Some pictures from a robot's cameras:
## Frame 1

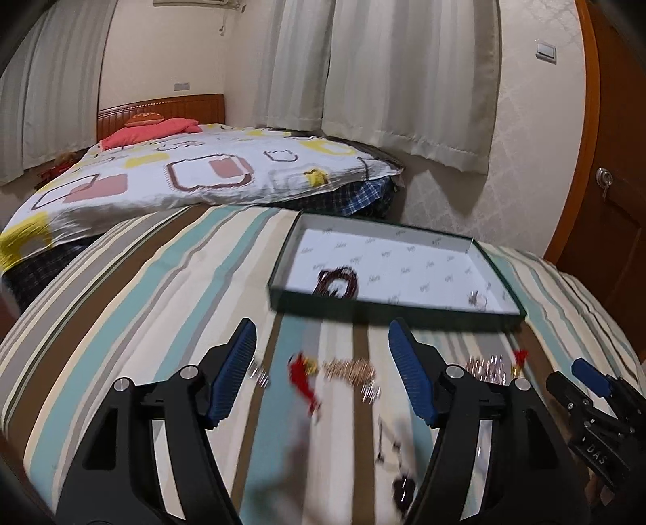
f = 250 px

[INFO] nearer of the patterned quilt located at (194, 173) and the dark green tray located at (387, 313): The dark green tray
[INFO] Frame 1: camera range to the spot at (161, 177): 21.3 inches
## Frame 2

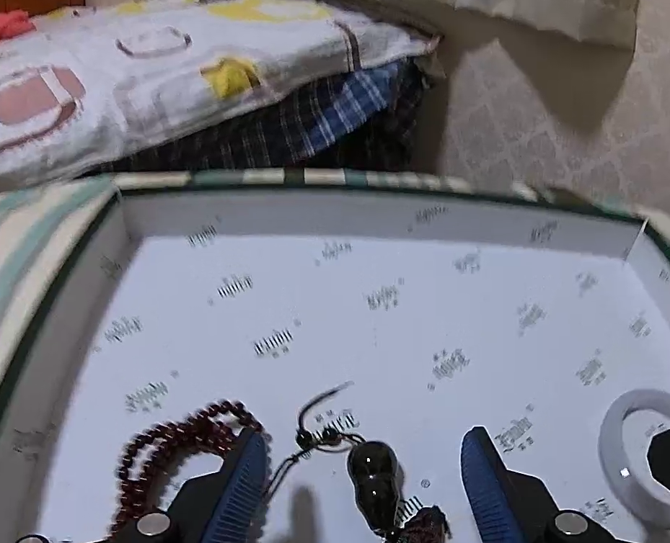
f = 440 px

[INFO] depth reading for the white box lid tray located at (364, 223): 9.7 inches
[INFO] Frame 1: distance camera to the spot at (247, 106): 74.9 inches
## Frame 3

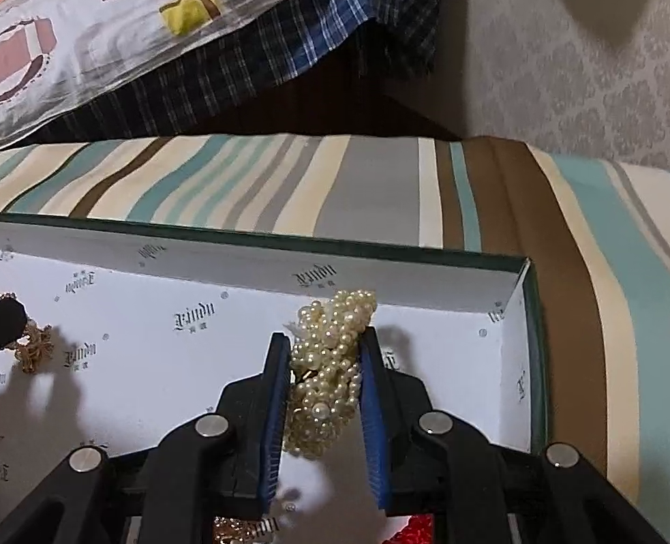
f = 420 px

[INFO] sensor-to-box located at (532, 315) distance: 4.9 inches
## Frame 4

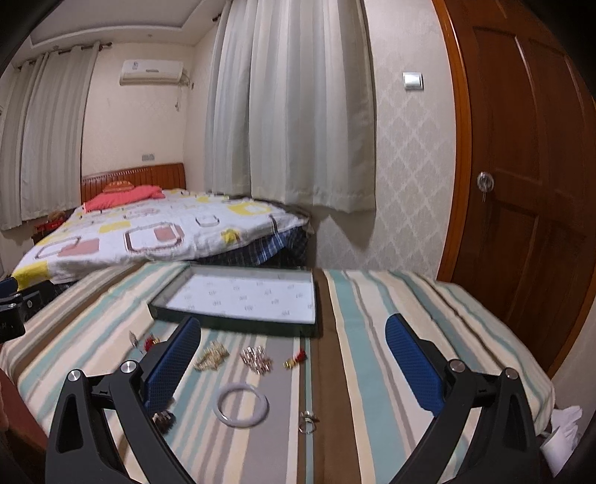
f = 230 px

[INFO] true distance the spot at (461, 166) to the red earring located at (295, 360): 33.1 inches
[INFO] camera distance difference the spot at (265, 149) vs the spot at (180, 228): 12.5 inches
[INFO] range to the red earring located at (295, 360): 12.8 inches
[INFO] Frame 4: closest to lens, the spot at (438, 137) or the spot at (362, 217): The spot at (438, 137)
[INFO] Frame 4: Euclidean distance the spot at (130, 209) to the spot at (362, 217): 62.2 inches
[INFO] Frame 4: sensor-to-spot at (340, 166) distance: 35.9 inches
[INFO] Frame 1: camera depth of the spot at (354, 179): 34.7 inches
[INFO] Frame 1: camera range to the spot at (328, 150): 37.7 inches
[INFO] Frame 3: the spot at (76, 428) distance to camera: 5.6 inches
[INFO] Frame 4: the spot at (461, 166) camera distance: 24.2 inches
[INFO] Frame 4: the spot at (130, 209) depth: 54.3 inches
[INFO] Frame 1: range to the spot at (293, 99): 46.8 inches
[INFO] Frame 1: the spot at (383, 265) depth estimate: 14.3 inches
